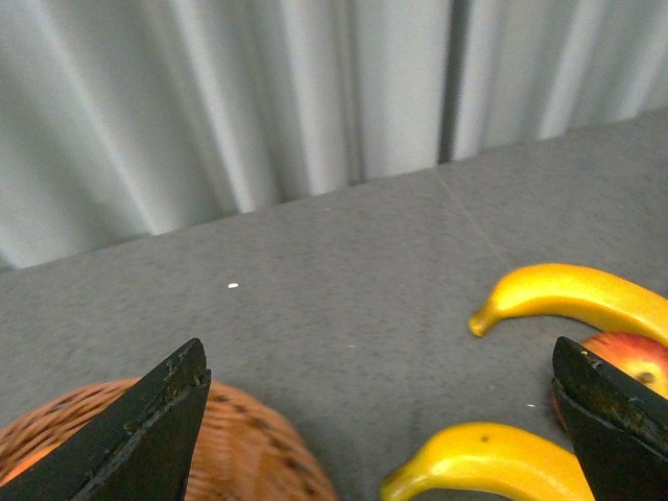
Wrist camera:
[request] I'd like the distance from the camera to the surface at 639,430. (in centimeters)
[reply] By my estimate, the surface at 639,430 is 7.4 cm from the camera.
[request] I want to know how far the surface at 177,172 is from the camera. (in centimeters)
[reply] The distance from the camera to the surface at 177,172 is 43.5 cm.
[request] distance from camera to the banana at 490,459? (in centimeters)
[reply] In camera coordinates, the banana at 490,459 has a depth of 23.5 cm.
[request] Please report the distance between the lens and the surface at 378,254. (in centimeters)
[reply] Along the camera's viewing axis, the surface at 378,254 is 40.6 cm out.
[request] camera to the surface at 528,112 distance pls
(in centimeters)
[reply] Relative to the camera, the surface at 528,112 sits at a depth of 51.5 cm.
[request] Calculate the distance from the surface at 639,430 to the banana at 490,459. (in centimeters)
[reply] Going straight from the surface at 639,430 to the banana at 490,459 covers 18.6 cm.
